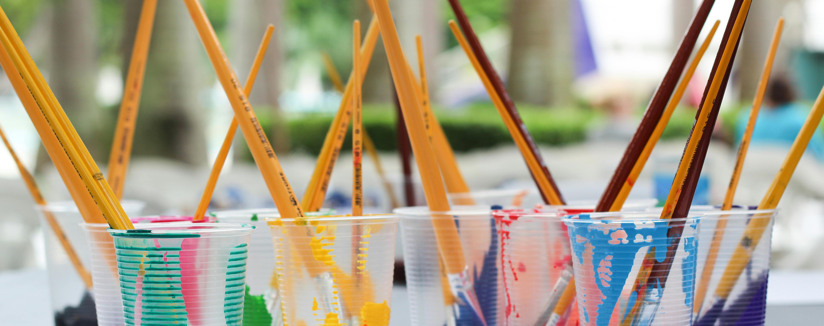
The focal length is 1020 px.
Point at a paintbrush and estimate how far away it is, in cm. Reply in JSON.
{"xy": [737, 171], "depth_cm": 56.1}
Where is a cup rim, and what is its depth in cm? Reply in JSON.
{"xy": [630, 220], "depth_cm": 48.0}
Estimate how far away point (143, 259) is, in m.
0.48
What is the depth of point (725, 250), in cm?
54.1
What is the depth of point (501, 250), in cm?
53.6
